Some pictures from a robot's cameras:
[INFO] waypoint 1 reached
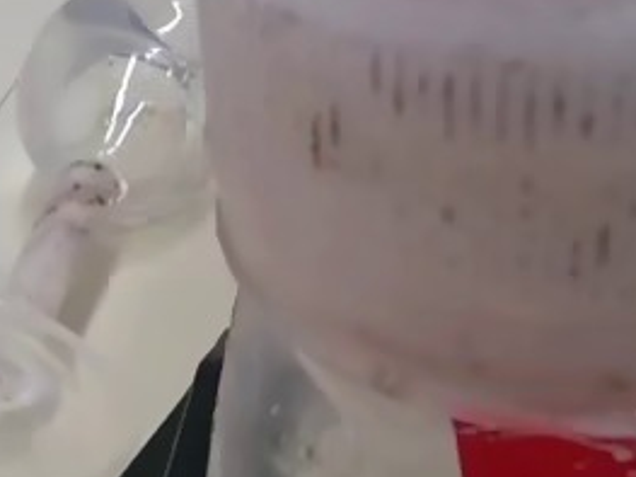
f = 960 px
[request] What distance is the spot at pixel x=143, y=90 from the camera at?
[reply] 0.301 metres
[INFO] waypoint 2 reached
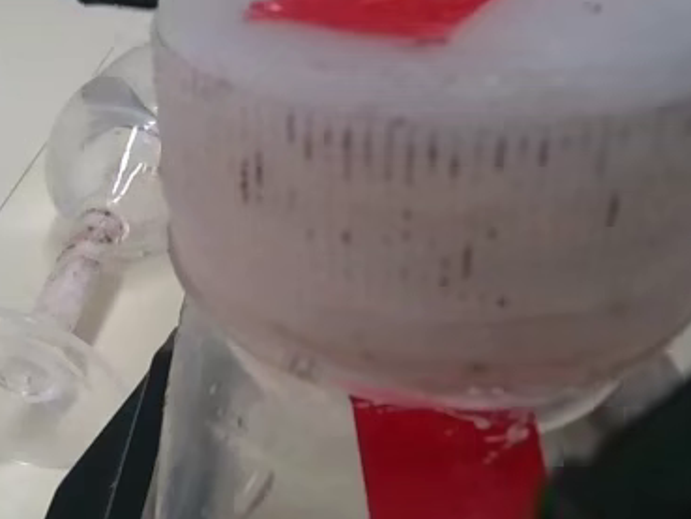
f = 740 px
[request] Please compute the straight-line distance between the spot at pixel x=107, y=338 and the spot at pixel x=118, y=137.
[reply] 0.079 metres
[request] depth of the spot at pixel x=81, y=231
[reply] 0.269 metres
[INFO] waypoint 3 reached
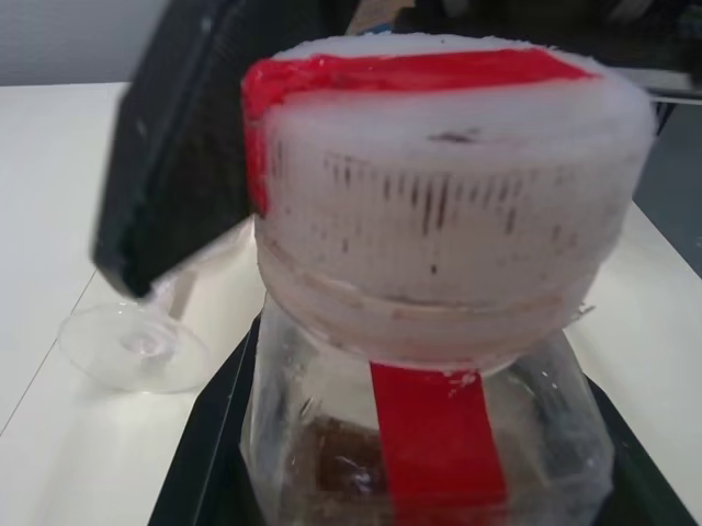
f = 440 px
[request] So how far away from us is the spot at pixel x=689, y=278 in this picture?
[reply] 0.295 metres
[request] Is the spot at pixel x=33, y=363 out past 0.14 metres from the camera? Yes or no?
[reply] yes
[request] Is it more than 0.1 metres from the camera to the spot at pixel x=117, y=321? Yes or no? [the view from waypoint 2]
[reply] yes
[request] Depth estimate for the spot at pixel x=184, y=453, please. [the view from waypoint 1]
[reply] 0.074 metres
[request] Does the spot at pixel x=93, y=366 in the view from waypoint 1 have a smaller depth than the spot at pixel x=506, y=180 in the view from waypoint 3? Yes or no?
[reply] no
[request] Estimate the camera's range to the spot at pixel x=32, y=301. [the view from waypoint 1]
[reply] 0.242 metres
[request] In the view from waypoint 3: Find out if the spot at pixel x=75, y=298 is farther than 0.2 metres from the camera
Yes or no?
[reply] yes
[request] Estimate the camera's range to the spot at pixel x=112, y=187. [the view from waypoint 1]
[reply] 0.287 metres
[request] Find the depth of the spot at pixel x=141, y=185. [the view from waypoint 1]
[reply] 0.296 metres
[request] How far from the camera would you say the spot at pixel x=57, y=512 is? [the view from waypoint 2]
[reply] 0.063 metres
